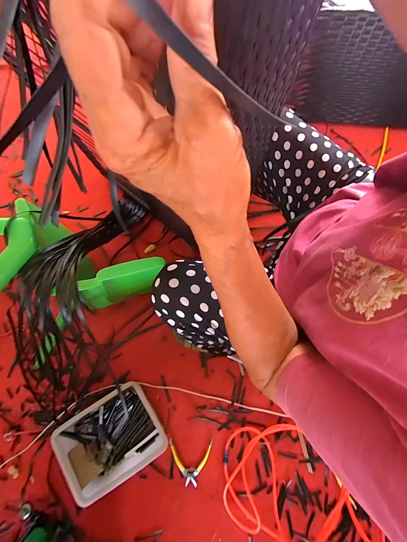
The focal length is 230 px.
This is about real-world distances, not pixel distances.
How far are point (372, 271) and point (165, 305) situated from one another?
0.287 m

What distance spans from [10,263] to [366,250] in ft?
2.035

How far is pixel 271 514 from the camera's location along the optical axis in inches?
26.34

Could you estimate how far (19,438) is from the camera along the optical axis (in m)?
0.723

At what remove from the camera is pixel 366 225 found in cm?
22.2

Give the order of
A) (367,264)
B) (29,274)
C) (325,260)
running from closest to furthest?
(367,264) < (325,260) < (29,274)

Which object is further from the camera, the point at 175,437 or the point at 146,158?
the point at 175,437

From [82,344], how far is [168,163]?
753mm

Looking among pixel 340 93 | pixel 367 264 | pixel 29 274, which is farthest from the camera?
pixel 340 93

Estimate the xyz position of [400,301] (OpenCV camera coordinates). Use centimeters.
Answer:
(14.7, 2.2, 16.9)

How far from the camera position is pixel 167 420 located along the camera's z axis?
709mm

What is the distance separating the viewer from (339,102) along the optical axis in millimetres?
821

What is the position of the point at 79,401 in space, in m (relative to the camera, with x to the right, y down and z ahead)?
(-0.375, 0.394, 0.731)

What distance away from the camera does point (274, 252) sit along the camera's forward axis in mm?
786

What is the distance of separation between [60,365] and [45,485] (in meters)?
0.336

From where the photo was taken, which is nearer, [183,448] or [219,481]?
[183,448]

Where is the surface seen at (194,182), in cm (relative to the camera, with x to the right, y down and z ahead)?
(-0.4, -4.2, 10.8)

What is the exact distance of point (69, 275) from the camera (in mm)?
528

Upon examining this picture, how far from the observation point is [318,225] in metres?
0.358

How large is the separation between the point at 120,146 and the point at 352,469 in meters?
0.247

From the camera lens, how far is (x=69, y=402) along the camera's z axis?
732mm

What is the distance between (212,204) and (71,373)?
82.6cm

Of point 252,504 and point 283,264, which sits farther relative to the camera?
point 252,504
